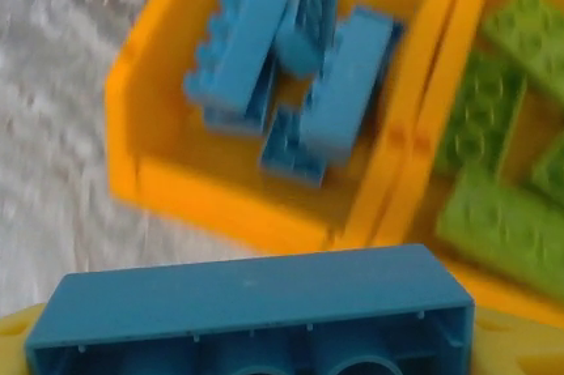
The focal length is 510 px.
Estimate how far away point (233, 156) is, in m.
0.271
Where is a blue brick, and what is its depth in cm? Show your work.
Location: (331, 350)
Edge pixels: (25, 347), (469, 347)
Size in the image = 469 − 25 = 444 px
Physical size ≈ 6.0 cm
Distance from the camera = focal length × physical size / size in the image = 510 × 6.0 / 444 = 6.9 cm
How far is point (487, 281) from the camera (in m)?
0.203
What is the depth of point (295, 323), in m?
0.070
